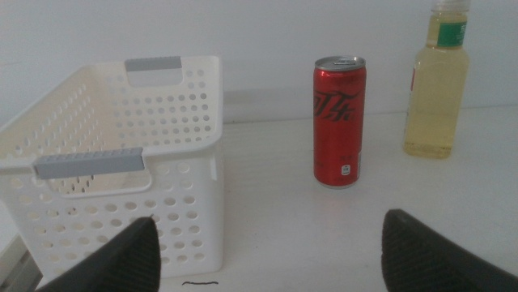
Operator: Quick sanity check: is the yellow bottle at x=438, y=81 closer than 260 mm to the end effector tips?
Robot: No.
